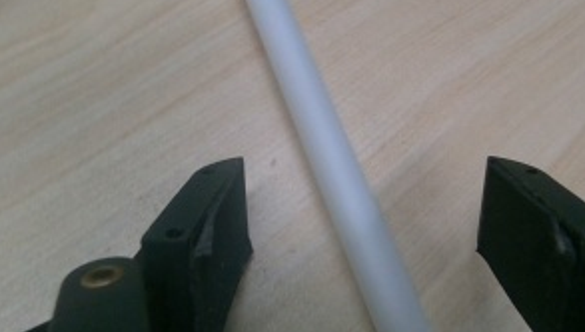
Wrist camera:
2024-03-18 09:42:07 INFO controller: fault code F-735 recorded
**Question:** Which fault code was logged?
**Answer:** The logged fault code is F-735.

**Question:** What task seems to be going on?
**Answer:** The gripper seems to be lined up to grasp a pale rod-like object.

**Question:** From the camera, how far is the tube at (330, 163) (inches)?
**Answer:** ~4.6 inches.

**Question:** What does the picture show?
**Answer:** A smooth, pale rod or tube lies on a light wood-grain surface between two black gripper fingers.

